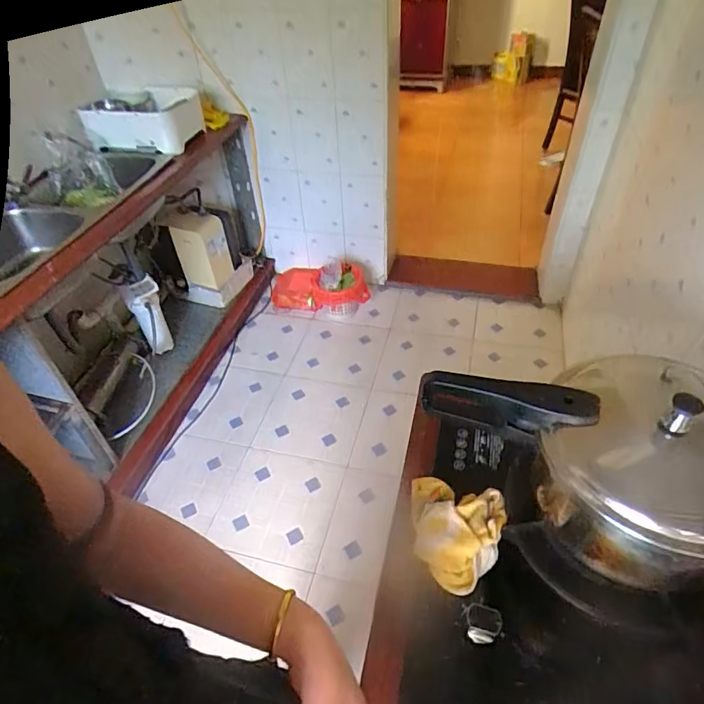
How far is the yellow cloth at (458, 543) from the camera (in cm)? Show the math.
Endpoints: (447, 484), (447, 593)
Actual span ≈ 13.8 cm
Span in the image = 593 − 484 = 109 px
Focal length ≈ 480 px
Distance = focal length × actual span ÷ span in the image = 480 × 13.8 ÷ 109 = 60.8 cm
